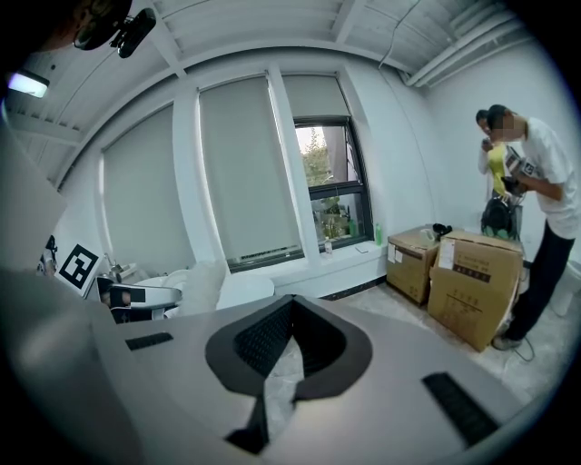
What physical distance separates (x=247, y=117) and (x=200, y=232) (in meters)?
1.179

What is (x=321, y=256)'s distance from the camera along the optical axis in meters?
1.362

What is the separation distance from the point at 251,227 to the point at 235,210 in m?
0.216

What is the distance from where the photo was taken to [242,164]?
1158mm

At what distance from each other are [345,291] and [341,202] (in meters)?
0.994

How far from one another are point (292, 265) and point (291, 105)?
163.7 cm

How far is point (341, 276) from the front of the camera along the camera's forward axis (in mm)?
1237

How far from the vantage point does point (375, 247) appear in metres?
1.284

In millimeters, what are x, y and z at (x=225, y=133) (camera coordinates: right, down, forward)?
(-646, -934, 1093)

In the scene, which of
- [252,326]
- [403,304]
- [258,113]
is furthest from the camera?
[258,113]

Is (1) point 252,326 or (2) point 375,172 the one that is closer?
(1) point 252,326

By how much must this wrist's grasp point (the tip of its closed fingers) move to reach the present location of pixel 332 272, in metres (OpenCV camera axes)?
(0.382, 0.336, 1.101)

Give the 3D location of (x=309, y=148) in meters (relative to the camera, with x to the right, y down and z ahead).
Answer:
(0.195, -0.935, 1.428)

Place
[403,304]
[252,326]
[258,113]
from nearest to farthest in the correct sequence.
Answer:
[252,326] → [403,304] → [258,113]

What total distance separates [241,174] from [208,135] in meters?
0.570

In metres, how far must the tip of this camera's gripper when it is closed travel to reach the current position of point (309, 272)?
1.133

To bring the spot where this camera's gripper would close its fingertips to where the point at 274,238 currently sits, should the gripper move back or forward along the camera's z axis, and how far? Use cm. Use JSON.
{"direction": "forward", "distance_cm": 117.5}

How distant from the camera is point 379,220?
131.2 cm

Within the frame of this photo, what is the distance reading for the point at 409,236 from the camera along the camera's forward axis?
40.26 inches

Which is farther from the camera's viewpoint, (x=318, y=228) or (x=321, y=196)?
(x=318, y=228)

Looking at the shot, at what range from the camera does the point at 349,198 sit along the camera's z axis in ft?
5.119

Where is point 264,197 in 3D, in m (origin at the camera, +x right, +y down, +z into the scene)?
(-0.252, -0.298, 1.223)

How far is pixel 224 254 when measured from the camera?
4.117ft

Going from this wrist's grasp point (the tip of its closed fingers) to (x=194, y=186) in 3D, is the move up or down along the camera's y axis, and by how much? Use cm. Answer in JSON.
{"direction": "up", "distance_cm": 42.0}

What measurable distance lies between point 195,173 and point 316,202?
1.228m

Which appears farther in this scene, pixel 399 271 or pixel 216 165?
pixel 216 165

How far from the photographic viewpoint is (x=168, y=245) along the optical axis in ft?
3.774
